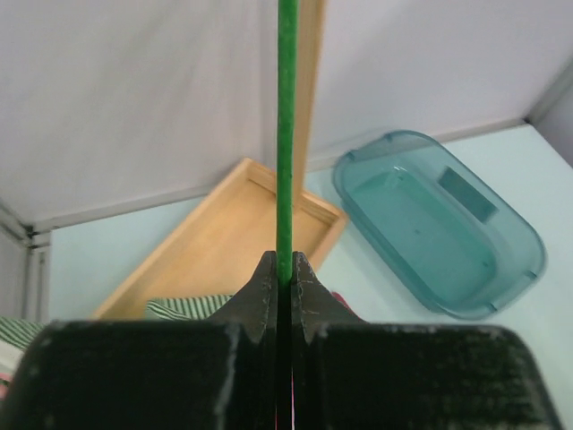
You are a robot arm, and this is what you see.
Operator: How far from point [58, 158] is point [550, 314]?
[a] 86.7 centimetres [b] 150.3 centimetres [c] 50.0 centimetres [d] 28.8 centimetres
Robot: a
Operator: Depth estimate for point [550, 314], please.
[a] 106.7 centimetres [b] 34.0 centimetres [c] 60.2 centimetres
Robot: c
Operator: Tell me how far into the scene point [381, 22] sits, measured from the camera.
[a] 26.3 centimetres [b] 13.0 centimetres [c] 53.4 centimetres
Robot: c
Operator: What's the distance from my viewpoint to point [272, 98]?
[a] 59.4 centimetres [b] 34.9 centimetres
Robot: a
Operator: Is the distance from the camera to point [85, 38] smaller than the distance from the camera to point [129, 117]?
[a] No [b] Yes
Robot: b
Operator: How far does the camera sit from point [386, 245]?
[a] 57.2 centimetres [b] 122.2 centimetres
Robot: a
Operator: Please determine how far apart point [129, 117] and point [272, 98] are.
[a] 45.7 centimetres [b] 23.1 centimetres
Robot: b
